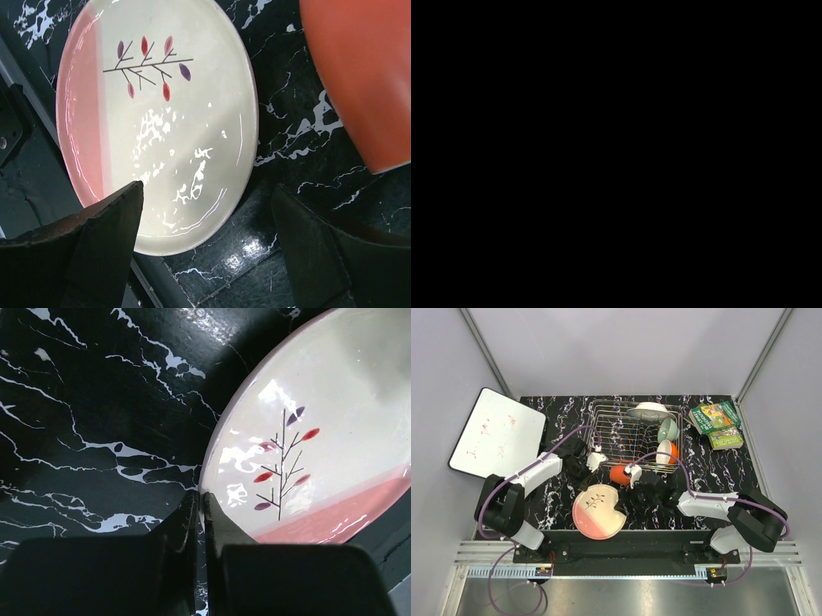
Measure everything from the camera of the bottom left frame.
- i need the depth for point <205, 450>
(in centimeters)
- It's about 18.1 cm away.
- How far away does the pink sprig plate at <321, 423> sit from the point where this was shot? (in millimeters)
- 155 mm, roughly.
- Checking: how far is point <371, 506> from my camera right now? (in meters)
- It's 0.231 m away.
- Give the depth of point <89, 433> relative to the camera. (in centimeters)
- That's 16.0 cm.
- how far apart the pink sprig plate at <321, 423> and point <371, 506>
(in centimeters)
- Roughly 13.0 cm.
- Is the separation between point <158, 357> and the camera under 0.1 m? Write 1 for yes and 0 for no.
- 0
